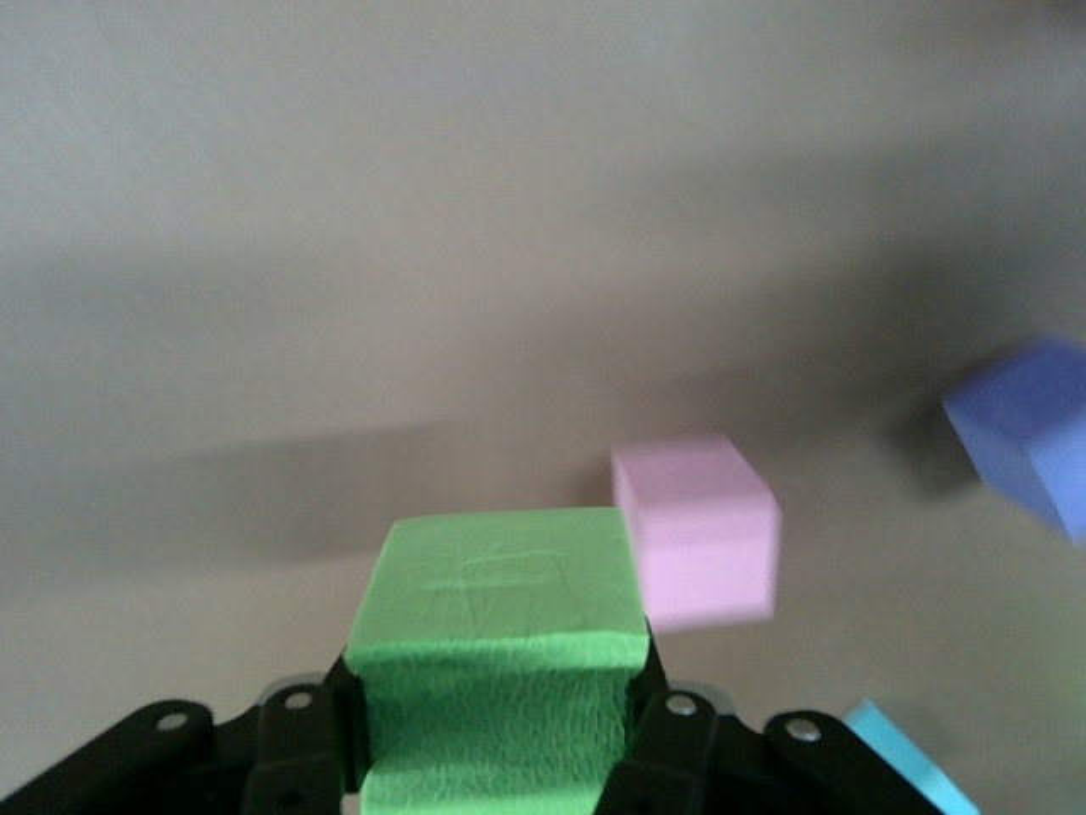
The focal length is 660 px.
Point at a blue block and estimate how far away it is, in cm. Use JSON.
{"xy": [1015, 415], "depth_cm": 30.2}
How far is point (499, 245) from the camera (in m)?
0.286
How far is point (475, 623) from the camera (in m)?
0.131
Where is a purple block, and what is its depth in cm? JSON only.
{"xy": [703, 517], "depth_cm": 27.3}
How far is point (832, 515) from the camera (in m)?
0.358
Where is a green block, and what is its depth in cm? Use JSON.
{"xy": [499, 644], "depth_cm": 12.6}
